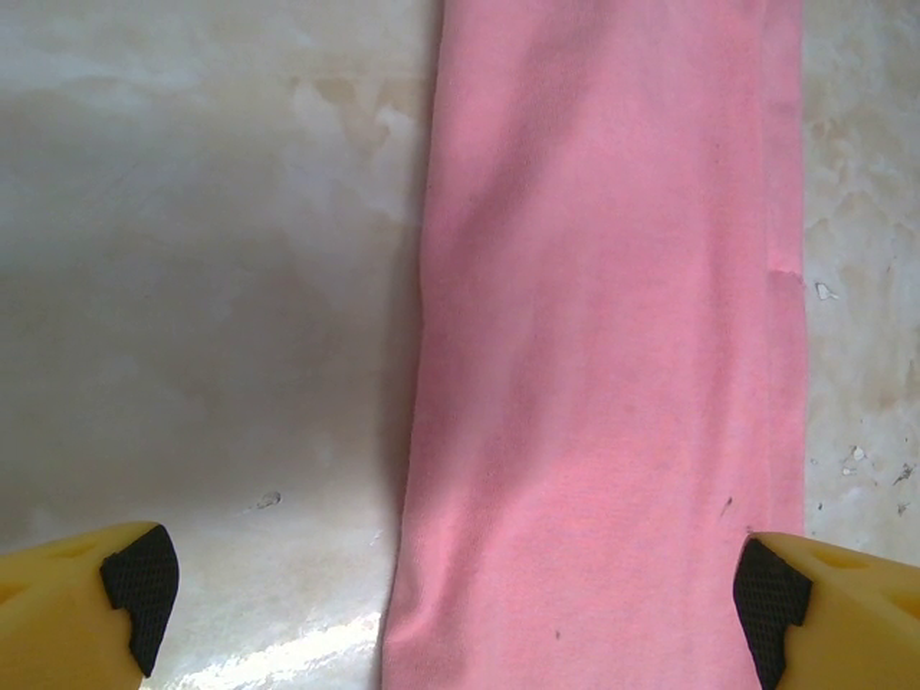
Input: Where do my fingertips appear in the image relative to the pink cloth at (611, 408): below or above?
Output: Below
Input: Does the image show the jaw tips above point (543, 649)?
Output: Yes
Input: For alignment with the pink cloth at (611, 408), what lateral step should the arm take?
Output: 4.9 cm to the right
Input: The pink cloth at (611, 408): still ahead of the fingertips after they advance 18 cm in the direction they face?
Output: No
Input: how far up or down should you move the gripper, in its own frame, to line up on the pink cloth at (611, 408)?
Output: 2.3 cm down
